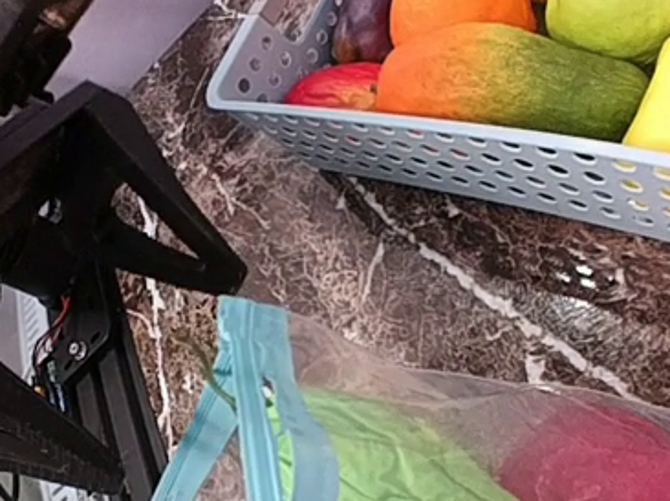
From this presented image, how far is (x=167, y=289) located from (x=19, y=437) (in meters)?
0.28

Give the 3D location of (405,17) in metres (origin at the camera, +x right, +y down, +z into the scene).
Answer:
(0.036, -0.114, 0.294)

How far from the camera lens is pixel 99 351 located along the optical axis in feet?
1.38

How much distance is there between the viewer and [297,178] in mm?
387

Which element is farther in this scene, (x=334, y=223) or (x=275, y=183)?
(x=275, y=183)

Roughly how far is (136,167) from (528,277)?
0.582ft

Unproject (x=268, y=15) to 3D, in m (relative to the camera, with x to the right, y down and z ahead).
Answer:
(-0.036, -0.135, 0.341)

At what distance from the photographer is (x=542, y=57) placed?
9.34 inches

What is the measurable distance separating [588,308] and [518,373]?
41 mm

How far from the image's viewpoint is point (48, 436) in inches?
5.43

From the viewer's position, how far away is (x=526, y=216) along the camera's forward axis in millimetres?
290

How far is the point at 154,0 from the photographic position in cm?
56.2

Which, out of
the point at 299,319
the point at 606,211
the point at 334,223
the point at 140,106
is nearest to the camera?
the point at 606,211

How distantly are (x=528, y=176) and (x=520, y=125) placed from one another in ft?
0.07

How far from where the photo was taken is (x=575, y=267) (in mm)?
265

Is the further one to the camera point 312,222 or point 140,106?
point 140,106

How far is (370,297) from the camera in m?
0.32
